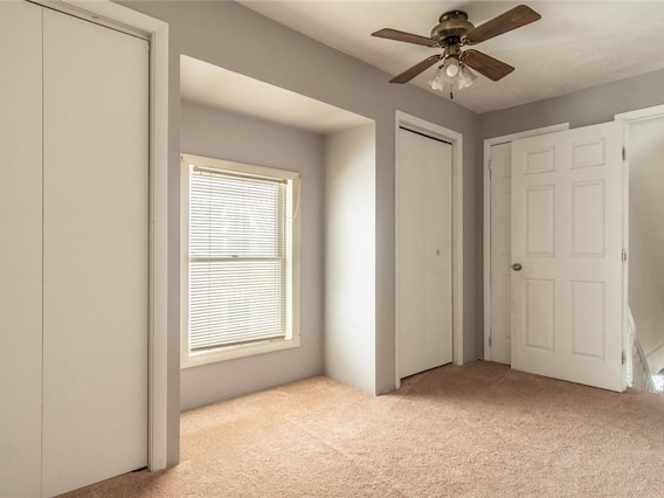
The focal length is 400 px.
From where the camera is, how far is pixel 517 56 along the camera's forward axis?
9.43 feet

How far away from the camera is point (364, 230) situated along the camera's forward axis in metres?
3.16

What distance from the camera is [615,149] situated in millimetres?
3131

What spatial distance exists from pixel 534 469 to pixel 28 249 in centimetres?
259

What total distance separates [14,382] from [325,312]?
7.40 ft

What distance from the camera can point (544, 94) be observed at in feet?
11.6

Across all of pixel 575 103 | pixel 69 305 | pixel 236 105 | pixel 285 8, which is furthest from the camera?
pixel 575 103

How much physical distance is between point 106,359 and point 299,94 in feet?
6.19

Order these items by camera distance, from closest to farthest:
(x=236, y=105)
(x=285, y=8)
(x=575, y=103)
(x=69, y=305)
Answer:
(x=69, y=305) < (x=285, y=8) < (x=236, y=105) < (x=575, y=103)

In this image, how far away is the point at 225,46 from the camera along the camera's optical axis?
2.25 metres

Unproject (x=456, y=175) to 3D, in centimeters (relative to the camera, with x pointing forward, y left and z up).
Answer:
(386, -120, 70)

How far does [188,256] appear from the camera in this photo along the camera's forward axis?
2800 mm

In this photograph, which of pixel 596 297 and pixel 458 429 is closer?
pixel 458 429

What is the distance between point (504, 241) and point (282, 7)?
113 inches

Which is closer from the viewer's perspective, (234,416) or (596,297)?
(234,416)

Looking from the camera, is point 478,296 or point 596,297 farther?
point 478,296

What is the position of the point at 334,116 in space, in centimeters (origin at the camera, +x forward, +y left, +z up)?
(302, -2, 100)

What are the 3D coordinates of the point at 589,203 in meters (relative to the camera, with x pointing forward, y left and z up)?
(3.28, -2.12, 0.37)

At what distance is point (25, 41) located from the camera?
66.8 inches

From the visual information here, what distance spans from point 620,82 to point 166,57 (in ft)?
11.2

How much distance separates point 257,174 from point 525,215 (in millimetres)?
2405

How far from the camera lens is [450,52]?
2384 mm

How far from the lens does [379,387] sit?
10.1 feet
